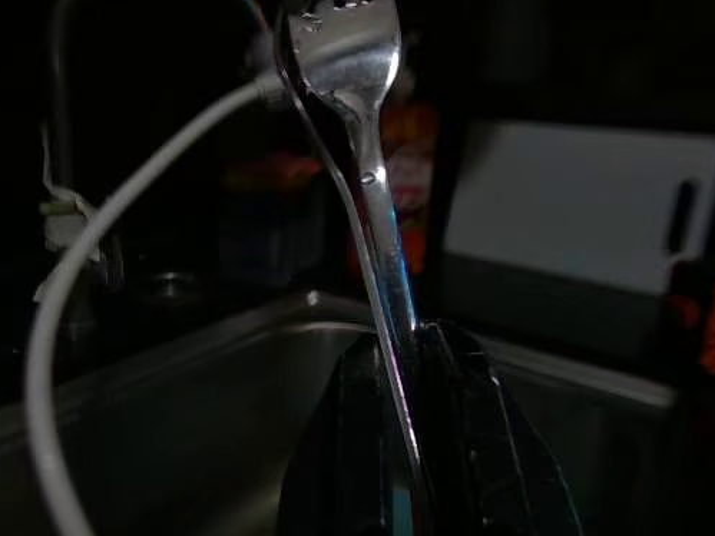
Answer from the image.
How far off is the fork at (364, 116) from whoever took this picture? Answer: ~11.6 cm
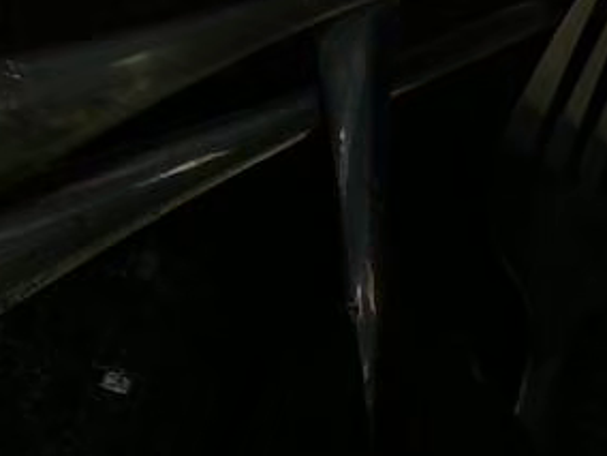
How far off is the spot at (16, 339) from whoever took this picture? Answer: ~11.1 cm
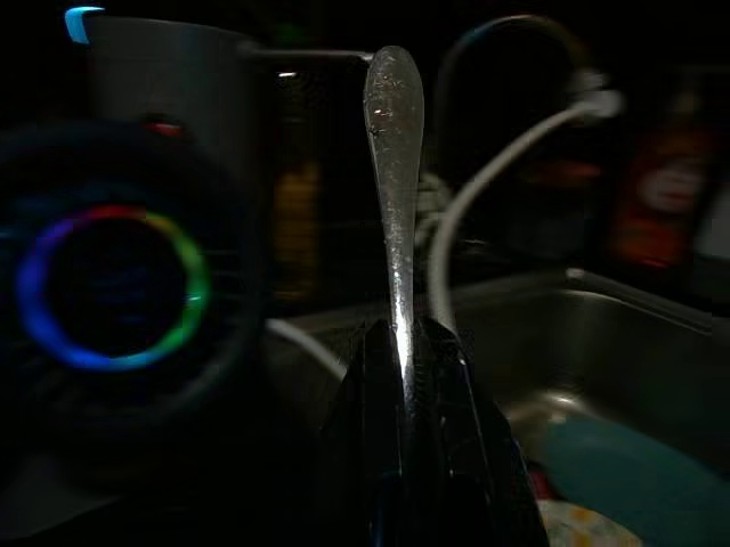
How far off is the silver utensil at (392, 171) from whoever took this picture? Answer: ~11.4 cm
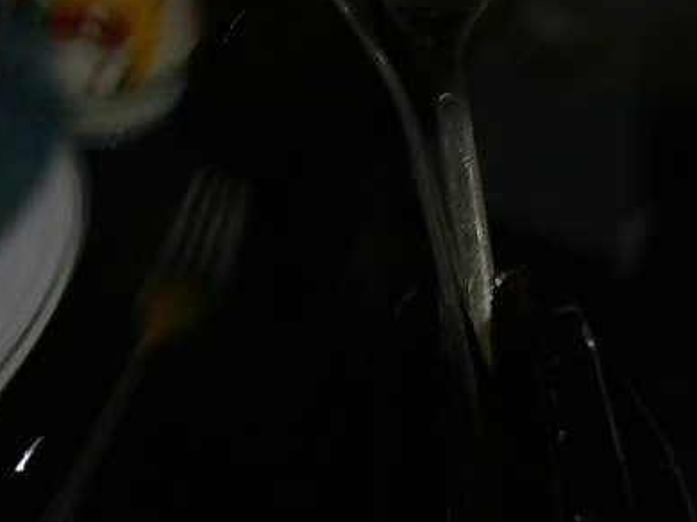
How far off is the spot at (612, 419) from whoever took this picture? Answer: ~7.3 cm
